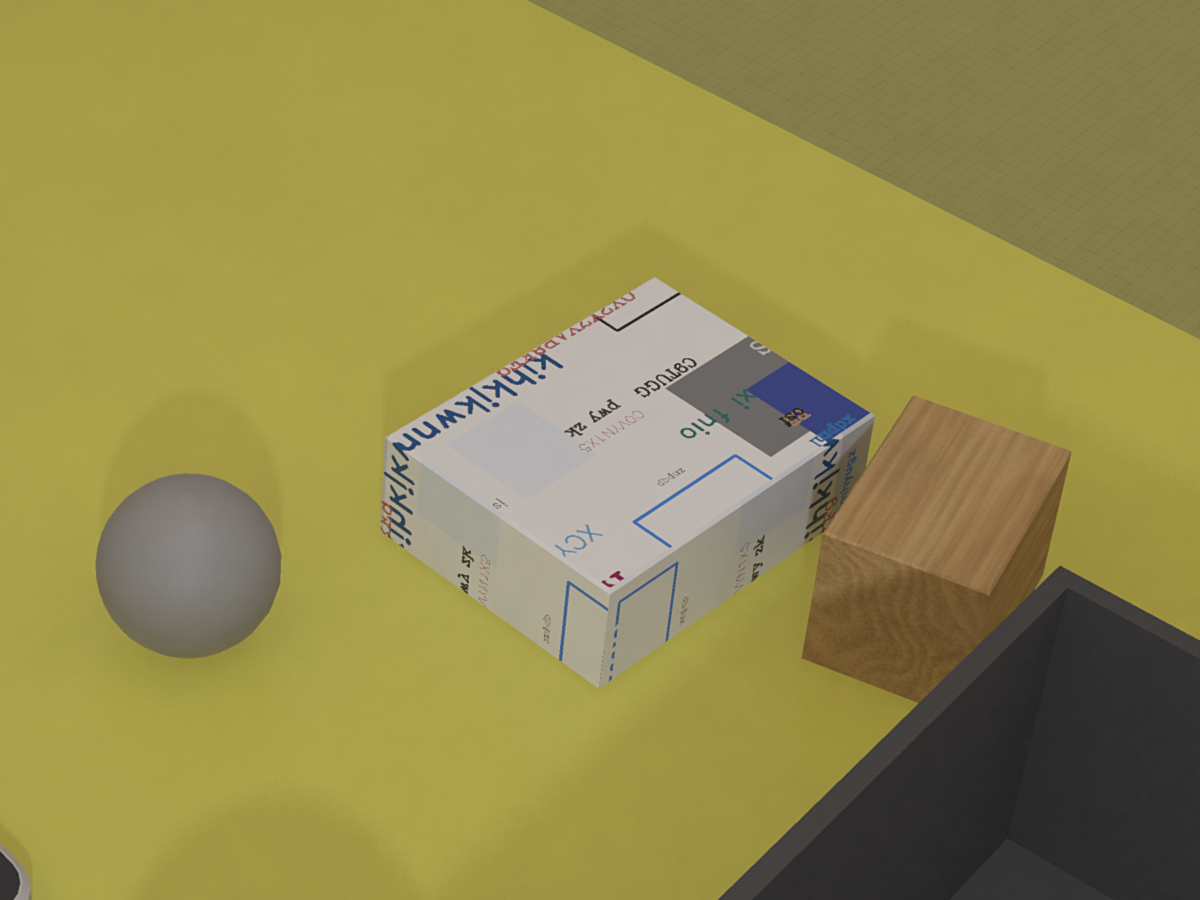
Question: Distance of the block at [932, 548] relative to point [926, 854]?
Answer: 82 mm.

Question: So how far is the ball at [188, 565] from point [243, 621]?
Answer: 19 mm.

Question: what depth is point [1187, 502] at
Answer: 765 mm.

